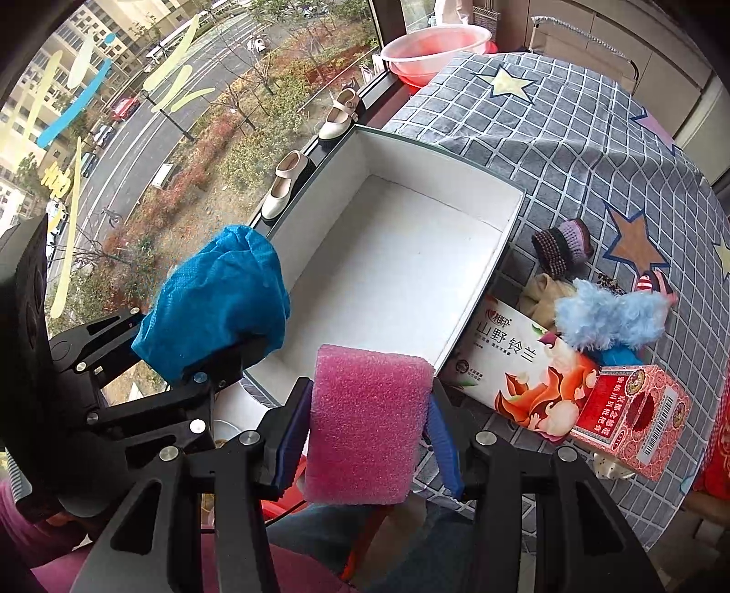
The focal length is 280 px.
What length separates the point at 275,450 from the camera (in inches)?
2.77

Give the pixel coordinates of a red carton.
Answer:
(634, 406)

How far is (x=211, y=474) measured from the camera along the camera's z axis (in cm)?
6.1

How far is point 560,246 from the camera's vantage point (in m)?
0.252

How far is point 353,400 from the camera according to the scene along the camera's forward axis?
3.99 inches

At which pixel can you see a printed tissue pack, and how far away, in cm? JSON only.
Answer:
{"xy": [525, 369], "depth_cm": 22.0}

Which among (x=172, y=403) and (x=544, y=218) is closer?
(x=172, y=403)

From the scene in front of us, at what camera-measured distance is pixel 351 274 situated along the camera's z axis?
33.6 centimetres

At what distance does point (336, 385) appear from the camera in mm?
102

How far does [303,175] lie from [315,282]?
1.948 ft

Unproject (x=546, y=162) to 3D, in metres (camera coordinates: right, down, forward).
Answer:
(0.262, -0.220, 0.309)

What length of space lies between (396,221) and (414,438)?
286 mm

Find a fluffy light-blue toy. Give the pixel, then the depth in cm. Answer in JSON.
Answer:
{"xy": [607, 314], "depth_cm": 18.6}

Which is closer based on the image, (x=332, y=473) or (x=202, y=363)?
(x=332, y=473)

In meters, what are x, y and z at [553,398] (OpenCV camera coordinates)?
(0.170, 0.080, 0.209)

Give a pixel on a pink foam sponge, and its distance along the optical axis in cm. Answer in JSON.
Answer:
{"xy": [365, 424], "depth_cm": 10.1}

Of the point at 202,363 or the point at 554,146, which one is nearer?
the point at 202,363

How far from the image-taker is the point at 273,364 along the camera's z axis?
0.305 meters

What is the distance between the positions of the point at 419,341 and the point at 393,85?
1106mm

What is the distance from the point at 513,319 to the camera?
0.764 feet

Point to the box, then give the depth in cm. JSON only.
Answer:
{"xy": [392, 273], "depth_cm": 32.6}

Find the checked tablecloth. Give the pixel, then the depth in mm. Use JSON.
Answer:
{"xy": [570, 137], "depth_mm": 302}

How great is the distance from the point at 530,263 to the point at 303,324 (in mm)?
287
